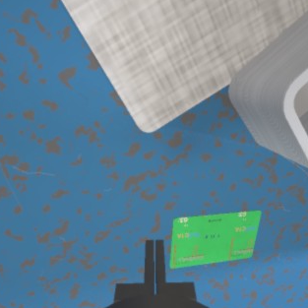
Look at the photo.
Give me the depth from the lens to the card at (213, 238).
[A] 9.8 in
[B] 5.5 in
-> [A]
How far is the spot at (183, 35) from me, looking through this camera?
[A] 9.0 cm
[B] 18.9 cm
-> [B]
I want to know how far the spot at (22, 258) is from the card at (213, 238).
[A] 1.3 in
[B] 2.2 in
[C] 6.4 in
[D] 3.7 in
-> [C]
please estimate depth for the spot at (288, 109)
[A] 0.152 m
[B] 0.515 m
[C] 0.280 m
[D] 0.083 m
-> [A]
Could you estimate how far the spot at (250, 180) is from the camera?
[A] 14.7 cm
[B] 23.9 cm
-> [B]
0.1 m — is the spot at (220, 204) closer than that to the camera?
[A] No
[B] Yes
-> [A]
